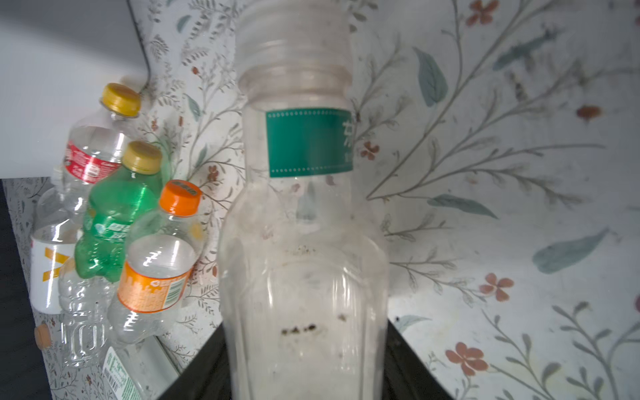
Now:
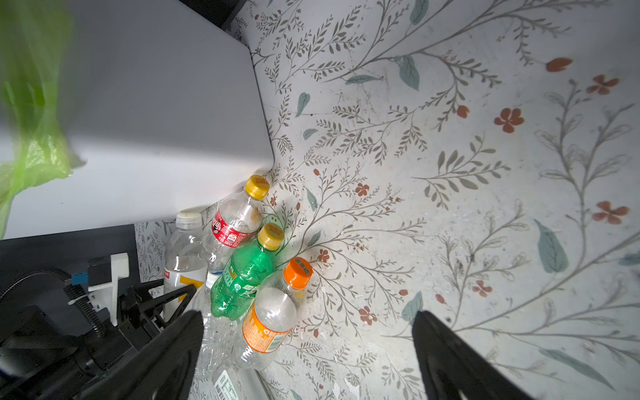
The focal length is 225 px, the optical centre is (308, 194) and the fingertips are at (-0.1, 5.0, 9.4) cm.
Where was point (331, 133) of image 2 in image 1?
[205, 14]
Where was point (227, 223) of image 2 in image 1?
[82, 150]
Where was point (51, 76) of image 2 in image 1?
out of view
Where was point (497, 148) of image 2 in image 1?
out of view
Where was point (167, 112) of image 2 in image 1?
out of view
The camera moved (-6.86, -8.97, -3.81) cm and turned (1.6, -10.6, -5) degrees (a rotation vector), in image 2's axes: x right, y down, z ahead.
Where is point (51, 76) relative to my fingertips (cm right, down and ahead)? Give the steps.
Match in image 1: out of view, so can't triangulate
Depth ≈ 14.8 cm
Right of the camera ≈ -17.0 cm
Down from the camera ≈ -7.3 cm
Offset = (right, down, depth) − fingertips = (-17.0, -7.3, 14.8) − (-0.1, 5.0, 9.4) = (-16.9, -12.3, 5.4) cm
Between the fingers? no
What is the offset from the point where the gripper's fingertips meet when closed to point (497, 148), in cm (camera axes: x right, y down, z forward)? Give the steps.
Match in image 1: out of view, so can't triangulate
Depth ≈ 17.4 cm
Right of the camera ≈ 14.6 cm
Down from the camera ≈ -3.4 cm
Offset = (right, down, depth) − fingertips = (14.6, -3.4, 17.4) − (-0.1, 5.0, 9.4) = (14.7, -8.4, 8.0) cm
Between the fingers? no
